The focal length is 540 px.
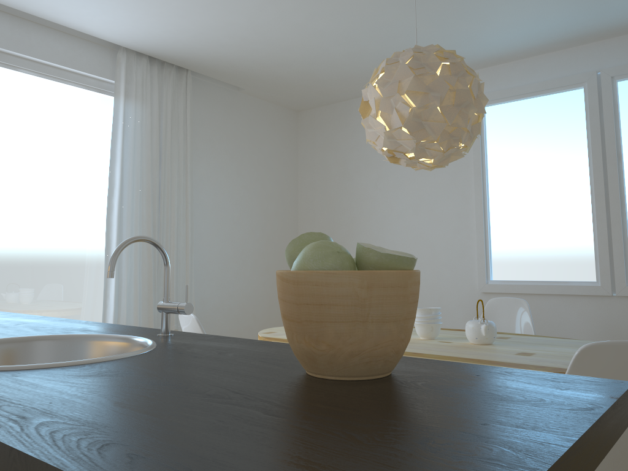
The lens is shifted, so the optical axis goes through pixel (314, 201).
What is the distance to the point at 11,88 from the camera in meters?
3.51

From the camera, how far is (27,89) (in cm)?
359

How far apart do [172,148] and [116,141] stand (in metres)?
0.47

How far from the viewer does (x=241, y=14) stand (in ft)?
11.4

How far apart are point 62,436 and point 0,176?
11.3 ft

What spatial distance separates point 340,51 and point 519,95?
4.68ft

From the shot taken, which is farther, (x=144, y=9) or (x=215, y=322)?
(x=215, y=322)

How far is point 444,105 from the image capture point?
98.9 inches

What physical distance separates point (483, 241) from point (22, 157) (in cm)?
335

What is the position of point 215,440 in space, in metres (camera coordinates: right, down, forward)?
(-0.08, 0.20, 0.46)

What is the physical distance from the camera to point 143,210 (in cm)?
400

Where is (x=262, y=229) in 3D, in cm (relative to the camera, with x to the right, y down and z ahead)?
(-48, 27, 510)

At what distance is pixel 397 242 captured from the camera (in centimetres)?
478

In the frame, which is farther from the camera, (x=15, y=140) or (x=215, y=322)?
(x=215, y=322)

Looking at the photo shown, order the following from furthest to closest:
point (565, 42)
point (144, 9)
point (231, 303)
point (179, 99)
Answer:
1. point (231, 303)
2. point (179, 99)
3. point (565, 42)
4. point (144, 9)

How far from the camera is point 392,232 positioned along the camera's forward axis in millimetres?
4818

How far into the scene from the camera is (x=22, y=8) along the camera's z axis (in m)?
3.38

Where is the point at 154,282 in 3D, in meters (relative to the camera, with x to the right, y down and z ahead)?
(-1.18, 0.60, 3.99)

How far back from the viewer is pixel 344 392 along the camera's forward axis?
635mm

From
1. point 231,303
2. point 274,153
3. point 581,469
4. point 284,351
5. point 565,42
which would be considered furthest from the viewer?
point 274,153

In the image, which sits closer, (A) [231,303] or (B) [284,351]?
(B) [284,351]

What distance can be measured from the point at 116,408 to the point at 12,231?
3.35 meters

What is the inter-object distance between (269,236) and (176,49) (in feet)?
6.38
